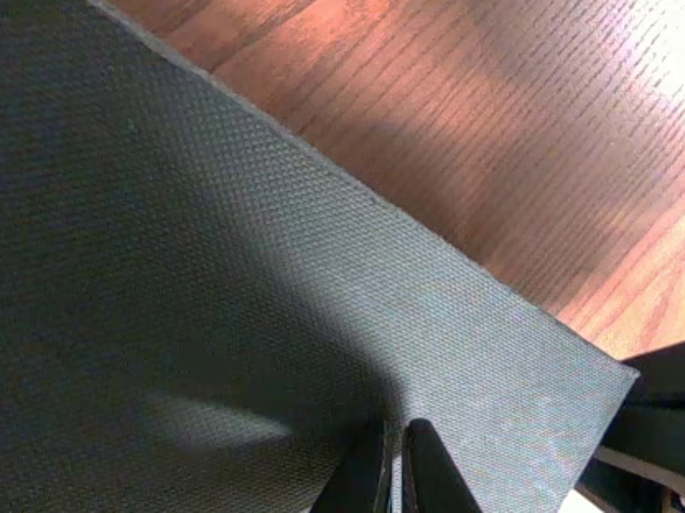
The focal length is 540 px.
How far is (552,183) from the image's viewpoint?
20.6 centimetres

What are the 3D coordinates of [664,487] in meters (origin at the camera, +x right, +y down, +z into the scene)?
(0.090, 0.065, 0.141)

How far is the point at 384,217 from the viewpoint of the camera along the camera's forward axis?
3.36 inches

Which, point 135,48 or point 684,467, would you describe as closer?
point 135,48

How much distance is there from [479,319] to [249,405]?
0.042 meters

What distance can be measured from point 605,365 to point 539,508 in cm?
3.5

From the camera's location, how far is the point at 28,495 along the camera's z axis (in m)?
0.085

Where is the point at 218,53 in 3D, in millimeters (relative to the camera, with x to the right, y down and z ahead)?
(-34, -57, 153)

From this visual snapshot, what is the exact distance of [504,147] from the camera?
19.4 centimetres

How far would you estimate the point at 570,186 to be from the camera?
0.689ft

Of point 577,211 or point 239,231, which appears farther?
point 577,211

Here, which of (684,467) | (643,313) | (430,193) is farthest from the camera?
(643,313)

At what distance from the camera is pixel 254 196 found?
0.080 m

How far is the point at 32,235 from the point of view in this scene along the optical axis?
75mm

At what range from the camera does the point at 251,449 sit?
9.1 cm

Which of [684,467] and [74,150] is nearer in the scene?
[74,150]

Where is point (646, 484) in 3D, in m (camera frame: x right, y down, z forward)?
(0.092, 0.069, 0.152)

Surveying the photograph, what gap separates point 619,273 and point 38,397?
0.744ft

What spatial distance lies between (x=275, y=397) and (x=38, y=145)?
0.050 m

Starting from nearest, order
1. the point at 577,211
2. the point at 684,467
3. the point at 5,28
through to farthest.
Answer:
the point at 5,28 → the point at 684,467 → the point at 577,211

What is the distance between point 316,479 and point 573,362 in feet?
0.179

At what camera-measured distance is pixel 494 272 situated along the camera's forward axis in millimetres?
205
